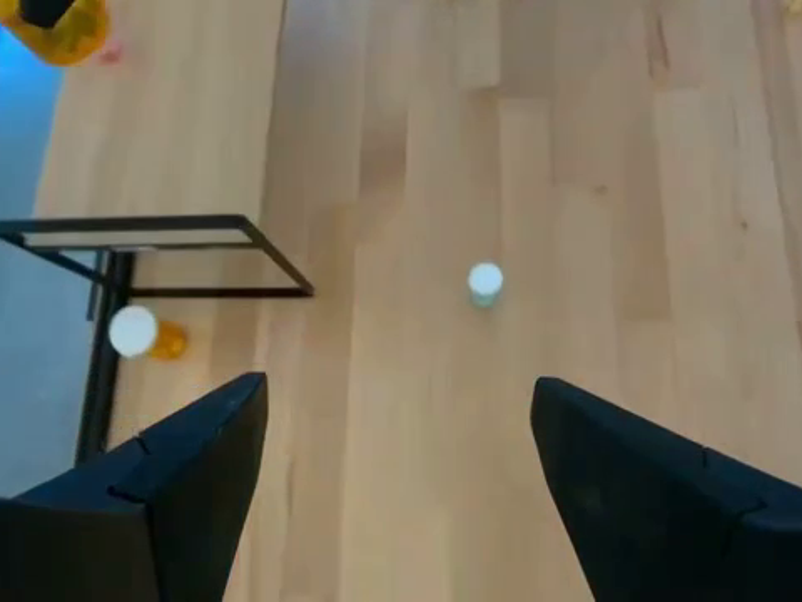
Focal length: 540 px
Question: What forward distance along the gripper's pointing direction separates the fingertips from the orange bottle near (65, 42) in inches? Digits only.
Answer: 6.5

Question: Determine the vertical component, in the gripper camera image, of the orange bottle near (65, 42)'s offset from the gripper's pointing line. Measure in inches.
Answer: up: 3.3

Question: What direction, left or right, puts the gripper in line with the orange bottle near (65, 42)?
Answer: left

